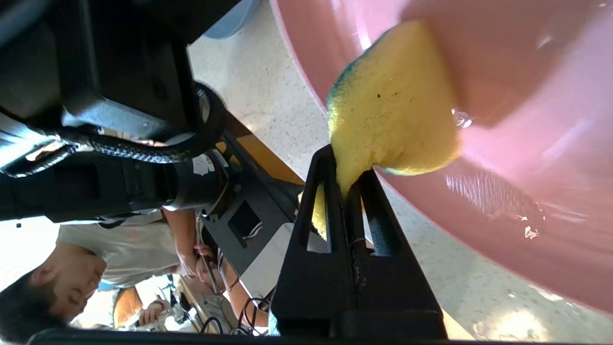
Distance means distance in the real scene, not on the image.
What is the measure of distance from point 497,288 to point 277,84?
0.289 metres

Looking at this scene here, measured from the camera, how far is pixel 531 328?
0.237 metres

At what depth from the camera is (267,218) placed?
46.9cm

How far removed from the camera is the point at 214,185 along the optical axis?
48.3cm

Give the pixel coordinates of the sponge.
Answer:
(392,105)

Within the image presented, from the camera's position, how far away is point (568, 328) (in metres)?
0.220

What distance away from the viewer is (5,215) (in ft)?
1.036

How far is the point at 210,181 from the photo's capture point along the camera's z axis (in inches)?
18.75

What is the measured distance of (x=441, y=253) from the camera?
275 mm

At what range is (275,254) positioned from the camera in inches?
18.10

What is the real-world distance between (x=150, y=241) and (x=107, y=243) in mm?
133

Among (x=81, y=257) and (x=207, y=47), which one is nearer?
(x=207, y=47)

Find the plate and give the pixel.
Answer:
(536,141)

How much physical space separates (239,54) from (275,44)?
2.88 inches

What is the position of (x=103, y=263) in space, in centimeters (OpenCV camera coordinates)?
(-66.1, 29.7, 104.7)

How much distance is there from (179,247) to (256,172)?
0.857 m

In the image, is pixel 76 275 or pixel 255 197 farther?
pixel 76 275

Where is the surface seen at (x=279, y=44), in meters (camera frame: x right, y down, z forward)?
(-0.029, -0.138, 0.346)

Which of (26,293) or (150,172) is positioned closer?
(150,172)
